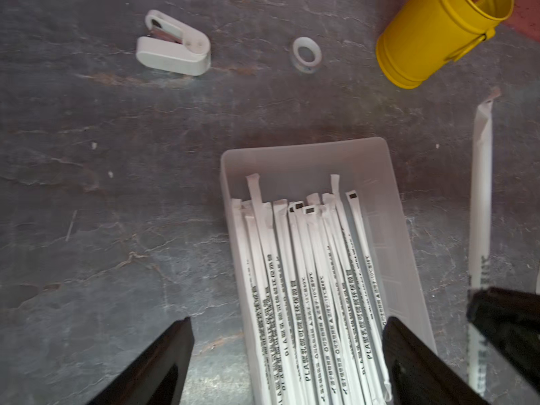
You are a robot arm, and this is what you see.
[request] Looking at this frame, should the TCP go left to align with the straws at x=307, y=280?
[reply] no
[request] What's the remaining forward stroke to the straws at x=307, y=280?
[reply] approx. 11.9 cm
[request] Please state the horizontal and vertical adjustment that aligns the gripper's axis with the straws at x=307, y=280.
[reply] 2.4 cm to the right / 9.4 cm down
